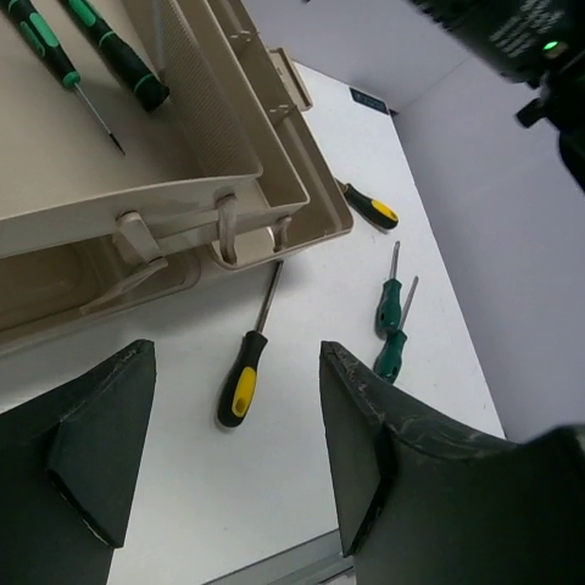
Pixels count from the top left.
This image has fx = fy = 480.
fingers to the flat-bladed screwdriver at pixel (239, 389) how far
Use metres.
0.332 m
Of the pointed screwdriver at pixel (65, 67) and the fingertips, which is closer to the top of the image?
the pointed screwdriver at pixel (65, 67)
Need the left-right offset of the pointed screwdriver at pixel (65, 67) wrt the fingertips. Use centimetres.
10.1 cm to the left
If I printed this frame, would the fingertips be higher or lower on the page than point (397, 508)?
higher
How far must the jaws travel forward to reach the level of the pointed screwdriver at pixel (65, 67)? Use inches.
7.3 in
